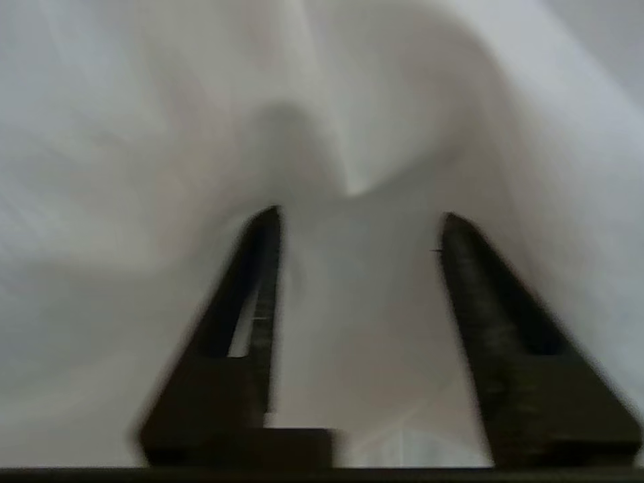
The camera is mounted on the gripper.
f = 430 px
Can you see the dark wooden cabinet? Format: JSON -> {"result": false}
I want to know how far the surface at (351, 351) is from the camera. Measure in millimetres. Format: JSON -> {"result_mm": 142}
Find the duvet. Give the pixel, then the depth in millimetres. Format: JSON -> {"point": [99, 168], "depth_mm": 114}
